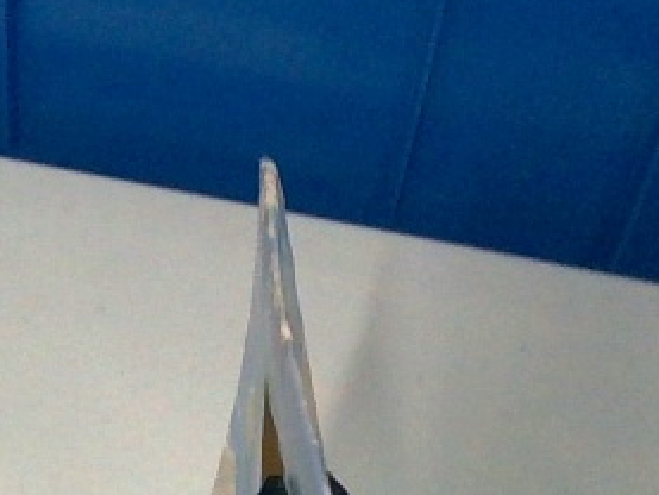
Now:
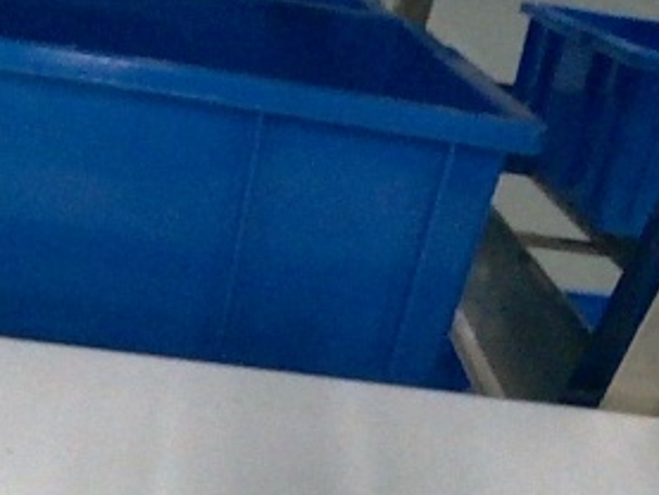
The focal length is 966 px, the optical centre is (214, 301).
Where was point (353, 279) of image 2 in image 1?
[575, 140]
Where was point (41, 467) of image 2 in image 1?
[137, 330]
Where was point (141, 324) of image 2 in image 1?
[301, 185]
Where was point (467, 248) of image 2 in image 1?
out of view
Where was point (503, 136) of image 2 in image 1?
out of view
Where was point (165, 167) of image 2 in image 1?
out of view
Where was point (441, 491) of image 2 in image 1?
out of view
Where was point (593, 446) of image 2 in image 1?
out of view
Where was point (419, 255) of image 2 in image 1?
out of view
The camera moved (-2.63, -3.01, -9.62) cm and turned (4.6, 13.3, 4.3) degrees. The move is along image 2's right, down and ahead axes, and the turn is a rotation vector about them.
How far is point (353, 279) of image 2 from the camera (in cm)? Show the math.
Match in image 1: (575, 140)
Lens distortion: small
Without the rotation = (575, 140) rotated by (-4.6, -13.3, -4.3) degrees = (324, 209)
Parallax in y = 209 - 279 = -70 px
Pixels from centre = 209 - 301 = -92 px
Depth = (focal length * move down - pixels from centre * move ahead) / parallax = (966 * (-3.01) - (-92) * (-9.62)) / (-70) = (-2907.66 - 885.04) / (-70) = -3792.7 / (-70) = 54.2 cm
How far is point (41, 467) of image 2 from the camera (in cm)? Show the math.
Match in image 1: (137, 330)
Lens distortion: small
Without the rotation = (137, 330) rotated by (-4.6, -13.3, -4.3) degrees = (-93, 426)
Parallax in x = -93 - 41 = -134 px
Pixels from centre = -93 - 214 = -307 px
Depth = (focal length * move right - pixels from centre * move ahead) / parallax = (966 * (-2.63) - (-307) * (-9.62)) / (-134) = (-2540.58 - 2953.34) / (-134) = -5493.92 / (-134) = 41.0 cm
